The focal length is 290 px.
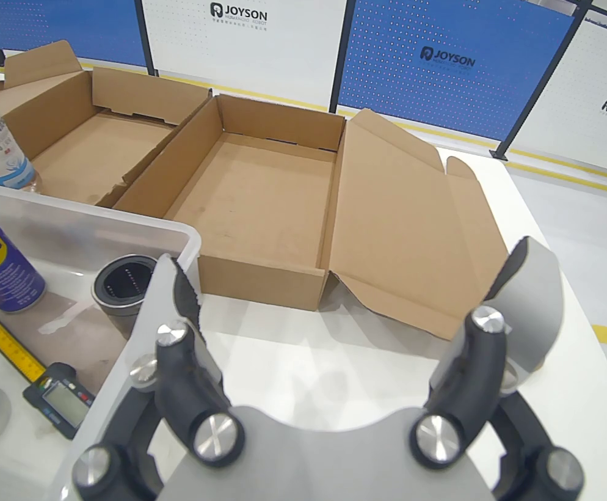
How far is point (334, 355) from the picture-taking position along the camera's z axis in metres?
0.282

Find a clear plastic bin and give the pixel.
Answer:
[125,223]

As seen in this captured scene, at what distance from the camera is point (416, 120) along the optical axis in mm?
2274

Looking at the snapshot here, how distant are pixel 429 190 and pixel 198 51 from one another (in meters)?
2.502

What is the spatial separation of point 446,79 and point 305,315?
2.383 meters

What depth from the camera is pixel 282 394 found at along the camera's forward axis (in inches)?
10.14

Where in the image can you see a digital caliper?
[8,352]

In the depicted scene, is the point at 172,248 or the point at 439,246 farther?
the point at 439,246

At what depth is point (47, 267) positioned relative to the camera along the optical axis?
0.315m

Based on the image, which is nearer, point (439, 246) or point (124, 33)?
point (439, 246)

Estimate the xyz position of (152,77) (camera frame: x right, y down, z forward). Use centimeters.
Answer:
(-24.2, -27.6, 46.9)

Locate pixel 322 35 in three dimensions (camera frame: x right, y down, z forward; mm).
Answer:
(127, -1513, 1967)

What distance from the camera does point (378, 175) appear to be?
391 millimetres

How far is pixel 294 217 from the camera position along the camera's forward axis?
0.394 meters

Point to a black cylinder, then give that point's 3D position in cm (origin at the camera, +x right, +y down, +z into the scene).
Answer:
(123,286), at (-14.7, 3.0, 25.0)

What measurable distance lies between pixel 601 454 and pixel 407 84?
2407 mm

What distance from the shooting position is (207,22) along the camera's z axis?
2.052 metres

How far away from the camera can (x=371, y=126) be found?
1.534 feet

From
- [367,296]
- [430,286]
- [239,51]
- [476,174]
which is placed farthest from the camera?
[239,51]

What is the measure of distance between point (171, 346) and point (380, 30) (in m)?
2.410
